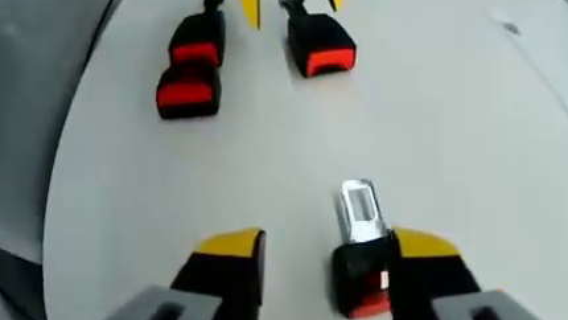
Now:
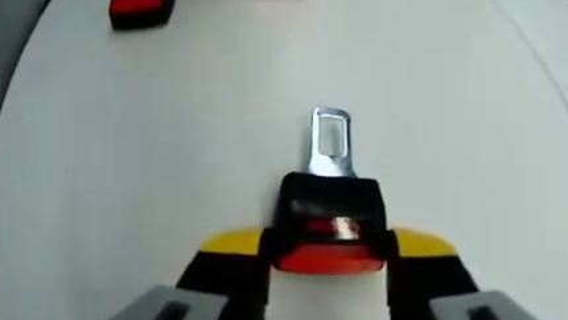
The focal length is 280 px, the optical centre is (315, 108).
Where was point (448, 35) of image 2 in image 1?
[479, 98]
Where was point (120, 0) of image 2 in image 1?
[168, 91]
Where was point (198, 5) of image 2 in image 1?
[244, 91]
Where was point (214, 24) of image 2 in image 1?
[263, 113]
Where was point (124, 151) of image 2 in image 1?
[195, 245]
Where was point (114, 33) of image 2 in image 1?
[162, 123]
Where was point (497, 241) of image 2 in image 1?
[523, 289]
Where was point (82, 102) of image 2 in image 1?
[141, 194]
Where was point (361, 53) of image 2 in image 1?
[403, 134]
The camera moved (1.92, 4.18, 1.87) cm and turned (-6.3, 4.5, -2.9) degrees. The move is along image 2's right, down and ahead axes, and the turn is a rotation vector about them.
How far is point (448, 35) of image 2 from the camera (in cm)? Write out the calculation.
Same point in image 1: (479, 98)
Lens distortion: too large to triangulate
Estimated depth ~ 24.8 cm
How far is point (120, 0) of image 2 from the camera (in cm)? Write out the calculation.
Same point in image 1: (168, 91)
Lens distortion: too large to triangulate
Estimated depth ~ 16.0 cm
